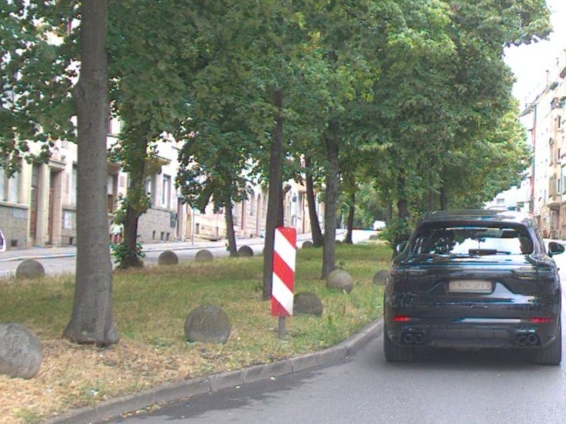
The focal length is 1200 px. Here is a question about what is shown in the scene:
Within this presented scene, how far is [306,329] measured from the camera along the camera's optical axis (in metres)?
14.8

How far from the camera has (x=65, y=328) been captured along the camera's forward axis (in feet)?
43.0

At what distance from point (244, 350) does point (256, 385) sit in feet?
3.76

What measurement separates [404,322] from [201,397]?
8.21ft

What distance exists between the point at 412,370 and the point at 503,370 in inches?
38.1

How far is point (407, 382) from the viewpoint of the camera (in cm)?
1169

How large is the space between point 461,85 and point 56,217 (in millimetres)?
29029

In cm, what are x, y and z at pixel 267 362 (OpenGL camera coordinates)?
(-15, -146, -1227)

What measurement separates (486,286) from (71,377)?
433 cm

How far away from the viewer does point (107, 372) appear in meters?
10.6

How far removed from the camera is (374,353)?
14.3m

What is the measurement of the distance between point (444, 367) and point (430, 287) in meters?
1.02

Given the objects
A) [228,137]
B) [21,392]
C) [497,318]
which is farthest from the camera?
[228,137]

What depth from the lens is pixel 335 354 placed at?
44.7 ft

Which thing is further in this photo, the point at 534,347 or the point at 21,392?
the point at 534,347

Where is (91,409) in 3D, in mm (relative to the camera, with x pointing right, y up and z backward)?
(-1428, -1421, -9312)

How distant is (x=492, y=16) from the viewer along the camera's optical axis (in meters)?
24.0

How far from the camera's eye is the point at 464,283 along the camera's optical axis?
12070 millimetres

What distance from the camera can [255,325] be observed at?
1490cm

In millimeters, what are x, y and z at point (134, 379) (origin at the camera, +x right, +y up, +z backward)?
(-1262, -1377, -10557)

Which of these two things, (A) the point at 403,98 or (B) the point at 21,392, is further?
(A) the point at 403,98

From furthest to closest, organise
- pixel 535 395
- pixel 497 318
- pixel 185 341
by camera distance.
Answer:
pixel 185 341, pixel 497 318, pixel 535 395

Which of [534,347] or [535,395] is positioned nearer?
[535,395]
